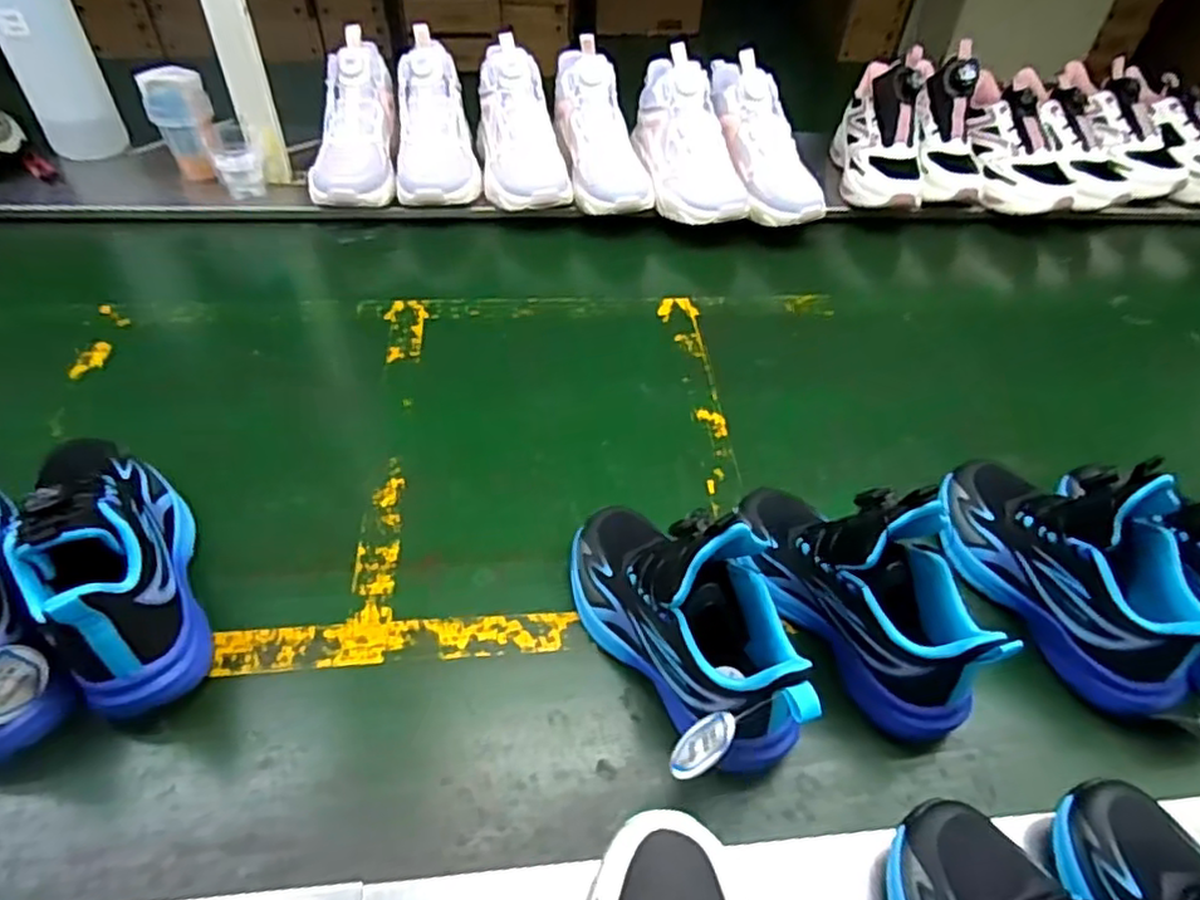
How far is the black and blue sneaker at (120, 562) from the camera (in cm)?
51.5
